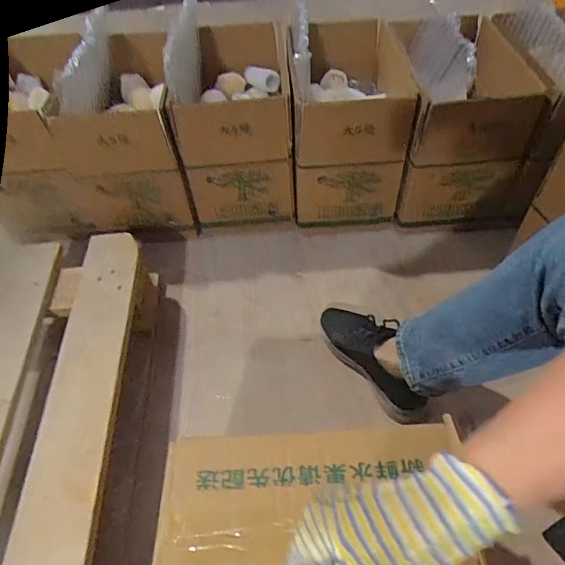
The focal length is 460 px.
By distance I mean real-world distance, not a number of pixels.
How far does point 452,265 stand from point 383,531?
0.891 m

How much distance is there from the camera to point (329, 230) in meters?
0.988

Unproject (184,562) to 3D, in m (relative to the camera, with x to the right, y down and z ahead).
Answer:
(-0.091, 0.260, 0.424)

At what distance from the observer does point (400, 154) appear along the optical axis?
2.771 ft

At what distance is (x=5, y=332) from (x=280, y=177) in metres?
0.550

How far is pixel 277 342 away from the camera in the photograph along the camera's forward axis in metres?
0.832

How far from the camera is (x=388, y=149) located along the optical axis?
83.1cm

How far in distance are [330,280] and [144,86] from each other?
56.6 centimetres

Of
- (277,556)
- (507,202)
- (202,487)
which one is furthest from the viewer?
(507,202)

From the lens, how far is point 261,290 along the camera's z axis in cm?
89.5

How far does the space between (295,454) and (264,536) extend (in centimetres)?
8.5

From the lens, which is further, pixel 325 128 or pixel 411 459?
pixel 325 128

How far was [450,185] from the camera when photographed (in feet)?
2.960

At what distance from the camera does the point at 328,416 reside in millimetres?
742

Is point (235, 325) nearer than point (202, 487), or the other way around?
point (202, 487)

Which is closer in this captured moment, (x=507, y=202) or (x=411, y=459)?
(x=411, y=459)

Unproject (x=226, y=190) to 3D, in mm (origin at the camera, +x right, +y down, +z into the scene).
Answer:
(-112, -183, 905)

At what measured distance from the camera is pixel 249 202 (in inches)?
36.97

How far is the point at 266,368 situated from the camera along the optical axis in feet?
2.620

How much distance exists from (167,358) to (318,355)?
0.264m

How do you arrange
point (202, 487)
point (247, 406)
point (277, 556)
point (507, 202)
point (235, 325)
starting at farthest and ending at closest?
point (507, 202)
point (235, 325)
point (247, 406)
point (202, 487)
point (277, 556)

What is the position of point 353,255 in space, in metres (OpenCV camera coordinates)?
(0.160, -0.060, 1.026)

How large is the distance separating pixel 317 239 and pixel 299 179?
0.159 m
